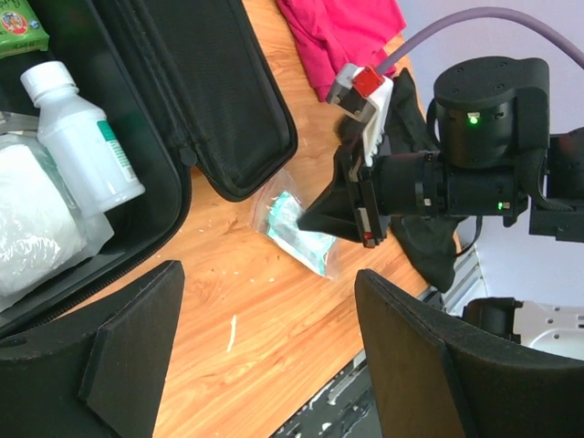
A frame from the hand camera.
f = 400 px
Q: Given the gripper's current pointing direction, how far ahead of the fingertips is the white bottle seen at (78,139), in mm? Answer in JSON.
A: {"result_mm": 116}
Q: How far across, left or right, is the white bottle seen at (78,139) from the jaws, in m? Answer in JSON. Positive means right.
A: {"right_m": -0.122}
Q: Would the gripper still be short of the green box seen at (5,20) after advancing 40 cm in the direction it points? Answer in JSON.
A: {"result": false}
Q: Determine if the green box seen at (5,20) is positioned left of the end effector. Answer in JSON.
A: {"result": true}
